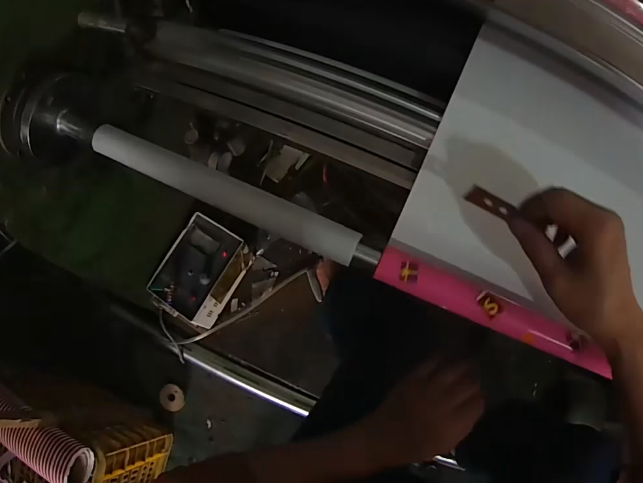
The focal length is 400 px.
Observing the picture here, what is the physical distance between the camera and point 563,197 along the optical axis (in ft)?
0.769

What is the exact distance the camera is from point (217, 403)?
3.360 ft

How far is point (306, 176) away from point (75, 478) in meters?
0.889

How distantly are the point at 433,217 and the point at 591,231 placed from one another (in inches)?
5.84

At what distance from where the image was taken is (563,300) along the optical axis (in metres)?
0.237

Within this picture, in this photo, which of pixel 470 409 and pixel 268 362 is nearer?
pixel 470 409

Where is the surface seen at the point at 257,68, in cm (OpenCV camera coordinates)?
(-7.5, -19.0, 41.1)

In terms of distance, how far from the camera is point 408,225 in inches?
13.51

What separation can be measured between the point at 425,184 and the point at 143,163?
267 mm

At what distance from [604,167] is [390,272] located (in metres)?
0.286

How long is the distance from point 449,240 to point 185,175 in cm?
24.5

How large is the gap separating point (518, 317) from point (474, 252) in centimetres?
7.0

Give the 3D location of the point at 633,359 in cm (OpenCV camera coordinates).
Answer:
(21.0, 8.0, 20.3)

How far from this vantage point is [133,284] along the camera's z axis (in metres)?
0.788

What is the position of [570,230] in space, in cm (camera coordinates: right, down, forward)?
(16.2, -0.9, 22.6)

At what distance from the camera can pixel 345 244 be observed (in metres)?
0.316

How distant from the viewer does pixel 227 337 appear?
36.77 inches

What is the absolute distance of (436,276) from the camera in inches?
12.58

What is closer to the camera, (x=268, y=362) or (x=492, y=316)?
(x=492, y=316)

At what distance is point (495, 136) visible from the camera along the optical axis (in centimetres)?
36.6
